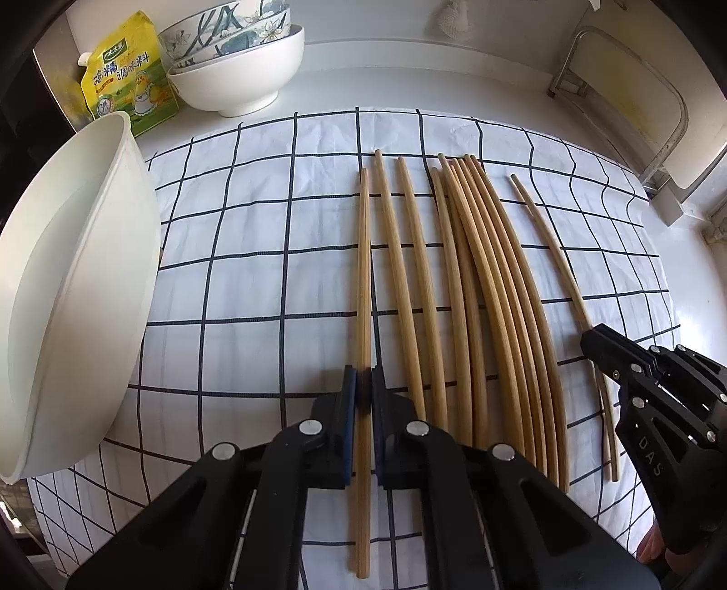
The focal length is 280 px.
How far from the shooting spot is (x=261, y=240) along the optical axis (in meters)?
0.15

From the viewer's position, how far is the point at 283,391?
0.12 m

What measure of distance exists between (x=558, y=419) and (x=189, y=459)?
201 millimetres

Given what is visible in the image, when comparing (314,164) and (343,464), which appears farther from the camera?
(314,164)

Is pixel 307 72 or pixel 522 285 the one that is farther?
pixel 307 72

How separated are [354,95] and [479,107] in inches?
5.39

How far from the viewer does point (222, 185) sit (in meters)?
0.17

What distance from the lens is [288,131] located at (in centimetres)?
17.6

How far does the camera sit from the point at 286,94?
0.747 ft

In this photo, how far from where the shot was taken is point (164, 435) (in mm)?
112

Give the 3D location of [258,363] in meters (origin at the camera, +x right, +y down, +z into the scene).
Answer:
(-0.052, 0.029, 0.129)

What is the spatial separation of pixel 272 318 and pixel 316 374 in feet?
0.12

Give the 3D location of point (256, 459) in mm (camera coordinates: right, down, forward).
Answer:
(-32, 47, 71)

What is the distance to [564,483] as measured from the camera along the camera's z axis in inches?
3.98

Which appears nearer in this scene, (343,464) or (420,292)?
(343,464)

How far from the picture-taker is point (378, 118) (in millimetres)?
173

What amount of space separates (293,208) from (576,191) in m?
0.24

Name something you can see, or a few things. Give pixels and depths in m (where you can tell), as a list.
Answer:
- white checked cloth (255, 254): 0.151 m
- large white basin (68, 291)
- yellow seasoning pouch (127, 77)
